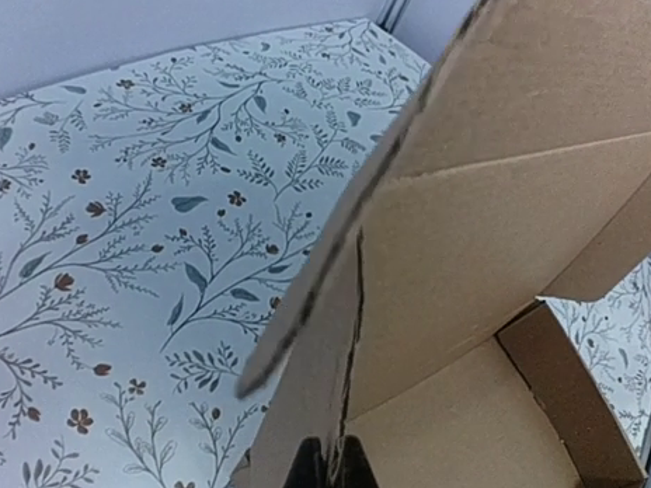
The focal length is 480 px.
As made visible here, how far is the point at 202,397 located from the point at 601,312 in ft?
1.537

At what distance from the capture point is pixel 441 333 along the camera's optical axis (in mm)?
257

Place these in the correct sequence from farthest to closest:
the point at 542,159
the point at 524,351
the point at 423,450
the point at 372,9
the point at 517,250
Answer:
the point at 372,9, the point at 524,351, the point at 423,450, the point at 517,250, the point at 542,159

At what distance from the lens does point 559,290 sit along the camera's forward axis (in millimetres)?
349

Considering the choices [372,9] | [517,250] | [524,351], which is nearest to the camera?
[517,250]

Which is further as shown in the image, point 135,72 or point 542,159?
point 135,72

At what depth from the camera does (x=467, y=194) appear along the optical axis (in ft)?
0.414

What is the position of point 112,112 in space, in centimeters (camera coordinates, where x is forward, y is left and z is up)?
(43.7, 21.5, 13.0)

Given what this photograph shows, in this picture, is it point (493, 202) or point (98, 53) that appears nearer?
point (493, 202)

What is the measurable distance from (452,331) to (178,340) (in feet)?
0.618

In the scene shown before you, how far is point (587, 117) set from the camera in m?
0.126

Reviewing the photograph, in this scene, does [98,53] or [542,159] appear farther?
[98,53]

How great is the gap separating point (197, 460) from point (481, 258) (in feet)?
0.721

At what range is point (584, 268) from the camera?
0.324 m

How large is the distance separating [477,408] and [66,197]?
383 millimetres

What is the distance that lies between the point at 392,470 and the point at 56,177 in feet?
1.175

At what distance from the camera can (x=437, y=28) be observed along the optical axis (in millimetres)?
793

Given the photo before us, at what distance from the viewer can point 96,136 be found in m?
0.412

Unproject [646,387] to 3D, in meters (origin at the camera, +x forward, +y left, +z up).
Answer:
(0.464, -0.378, -0.177)

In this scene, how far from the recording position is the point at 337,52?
67.0 centimetres

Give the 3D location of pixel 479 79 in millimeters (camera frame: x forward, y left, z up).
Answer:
(84, -29, 31)

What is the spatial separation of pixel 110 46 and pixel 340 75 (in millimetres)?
309

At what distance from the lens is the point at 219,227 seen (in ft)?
1.314
